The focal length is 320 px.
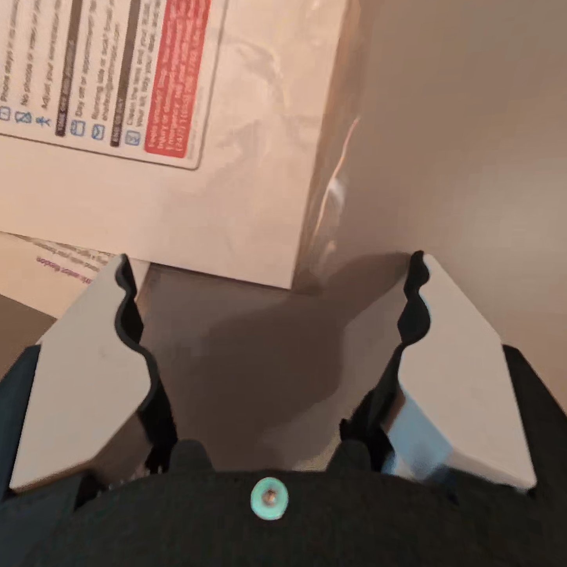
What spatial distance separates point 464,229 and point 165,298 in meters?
0.143

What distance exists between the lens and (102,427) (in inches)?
2.47

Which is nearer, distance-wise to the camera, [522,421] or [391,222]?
[522,421]

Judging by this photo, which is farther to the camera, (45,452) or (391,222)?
(391,222)

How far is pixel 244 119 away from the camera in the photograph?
0.470 ft

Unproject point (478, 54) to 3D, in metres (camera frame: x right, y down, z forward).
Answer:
(0.085, -0.100, 0.140)

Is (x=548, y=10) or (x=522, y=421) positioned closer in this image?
(x=522, y=421)

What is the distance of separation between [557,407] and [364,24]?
0.520 ft

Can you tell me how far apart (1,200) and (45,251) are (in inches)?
1.24

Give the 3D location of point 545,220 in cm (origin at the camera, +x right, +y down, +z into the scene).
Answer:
(11.7, -2.8, 14.5)

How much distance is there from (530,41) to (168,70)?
159mm

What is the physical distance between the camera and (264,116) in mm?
143

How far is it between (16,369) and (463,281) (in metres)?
0.166

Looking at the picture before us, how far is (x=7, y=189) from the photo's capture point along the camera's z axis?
147mm

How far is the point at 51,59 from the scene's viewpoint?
14.2 cm

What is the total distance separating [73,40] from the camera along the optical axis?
5.55 inches

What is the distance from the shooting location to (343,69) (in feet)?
0.463

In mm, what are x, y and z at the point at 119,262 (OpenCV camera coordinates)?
(-62, -8, 116)

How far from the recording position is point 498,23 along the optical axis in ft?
0.454

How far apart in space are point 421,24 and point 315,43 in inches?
1.84

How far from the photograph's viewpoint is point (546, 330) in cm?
14.9
